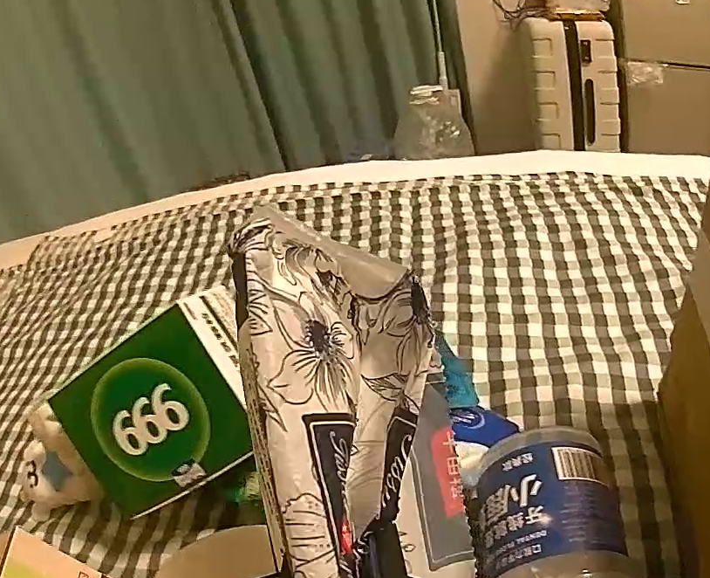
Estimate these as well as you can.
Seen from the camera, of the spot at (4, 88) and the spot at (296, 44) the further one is the spot at (296, 44).
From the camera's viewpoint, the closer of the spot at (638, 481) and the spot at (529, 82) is the spot at (638, 481).
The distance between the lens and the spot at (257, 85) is 2.15m.
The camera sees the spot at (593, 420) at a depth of 0.28m.
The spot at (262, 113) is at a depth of 2.20m.
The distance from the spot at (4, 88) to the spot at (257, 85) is 1.25m.
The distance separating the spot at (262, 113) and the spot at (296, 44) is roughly 0.33m.
